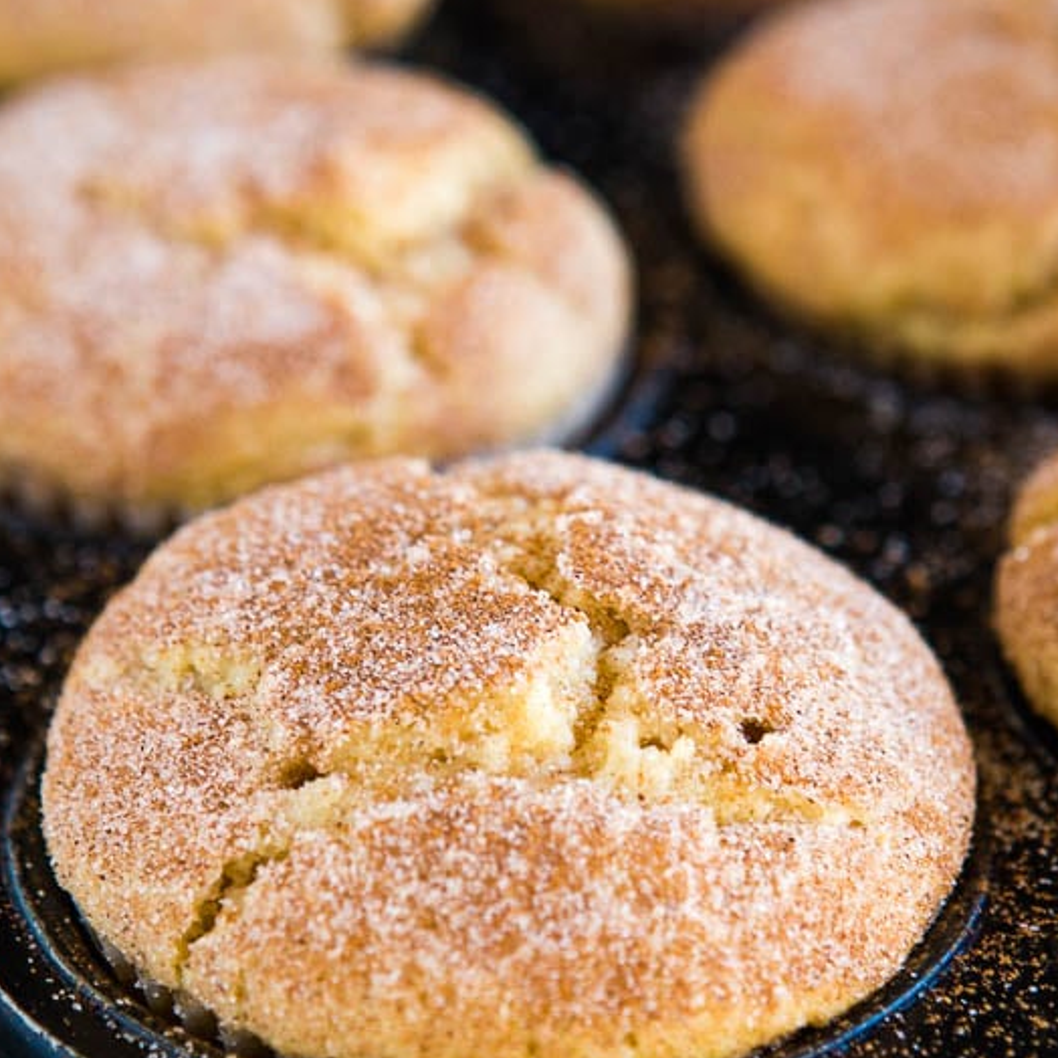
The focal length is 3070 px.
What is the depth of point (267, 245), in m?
0.32
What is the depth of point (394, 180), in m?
0.33
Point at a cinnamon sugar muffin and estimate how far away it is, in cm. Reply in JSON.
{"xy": [505, 774], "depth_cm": 25.3}
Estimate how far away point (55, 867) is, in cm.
26.0
